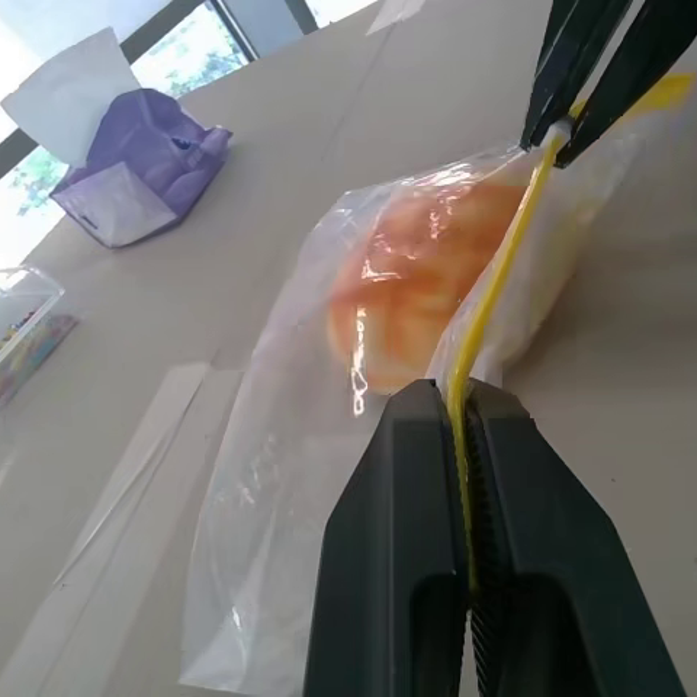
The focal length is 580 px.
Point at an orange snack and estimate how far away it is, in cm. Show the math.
Pixel: (408, 276)
Endpoints: (354, 369), (463, 183)
Apparent size = sqrt((463 - 354)**2 + (369 - 183)**2) = 216 px
Physical size ~ 7.6 cm
Depth = focal length * physical size / apparent size = 580 * 7.6 / 216 = 20.4 cm
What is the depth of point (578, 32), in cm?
13.0
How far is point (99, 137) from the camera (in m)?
0.414
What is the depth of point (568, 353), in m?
0.173
